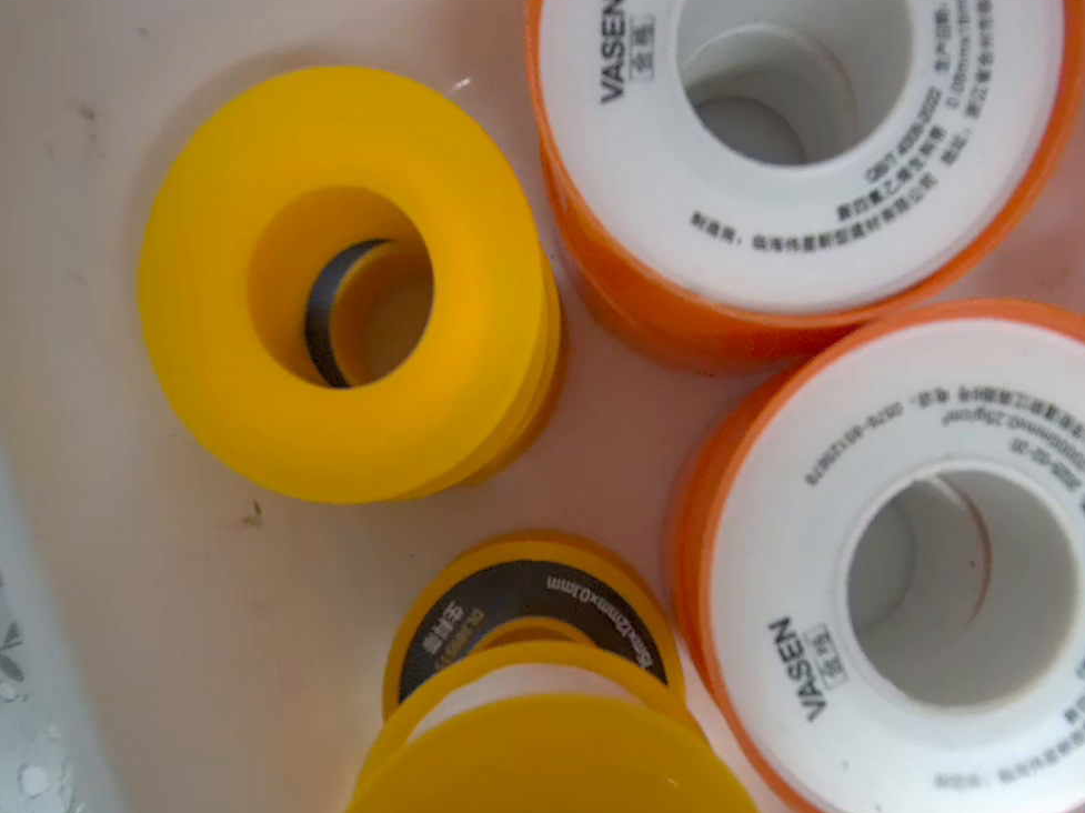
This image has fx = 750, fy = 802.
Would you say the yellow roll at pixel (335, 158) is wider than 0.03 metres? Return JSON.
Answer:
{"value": true}
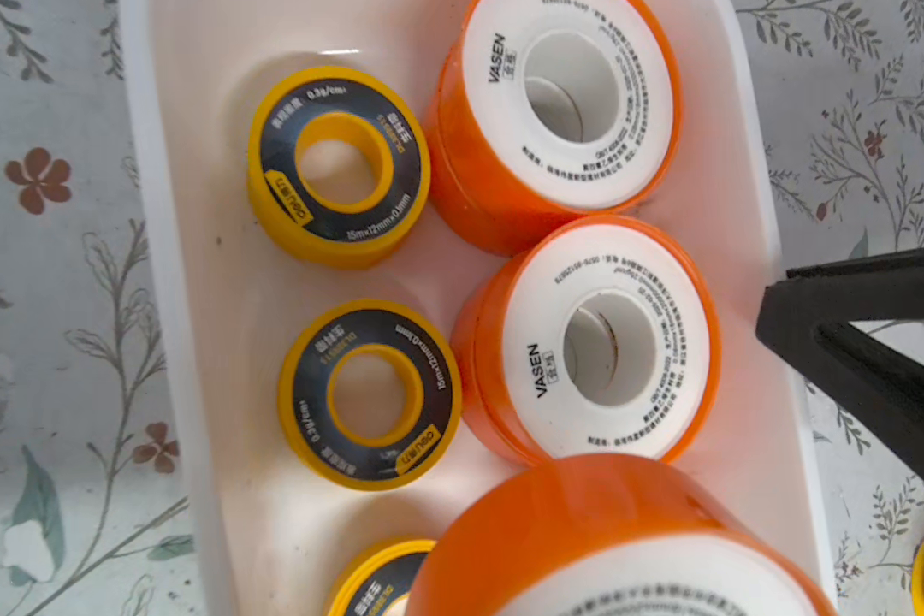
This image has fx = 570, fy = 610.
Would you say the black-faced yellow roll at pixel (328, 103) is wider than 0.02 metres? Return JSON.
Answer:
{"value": true}
